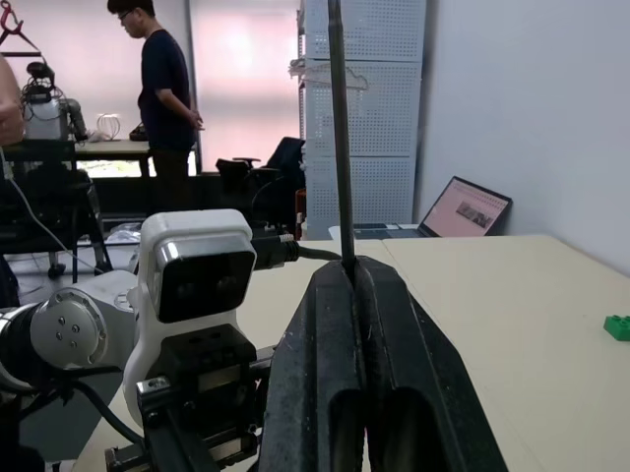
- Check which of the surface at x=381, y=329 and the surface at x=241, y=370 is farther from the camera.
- The surface at x=241, y=370
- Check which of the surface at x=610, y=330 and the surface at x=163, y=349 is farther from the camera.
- The surface at x=610, y=330
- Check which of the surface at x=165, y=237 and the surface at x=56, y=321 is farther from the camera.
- The surface at x=56, y=321
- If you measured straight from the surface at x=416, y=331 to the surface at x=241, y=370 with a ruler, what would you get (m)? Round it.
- 0.13 m
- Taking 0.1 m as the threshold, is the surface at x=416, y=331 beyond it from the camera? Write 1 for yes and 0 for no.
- 0
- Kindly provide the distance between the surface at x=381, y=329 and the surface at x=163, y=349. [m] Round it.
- 0.14 m
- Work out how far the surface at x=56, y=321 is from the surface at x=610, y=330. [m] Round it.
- 0.59 m
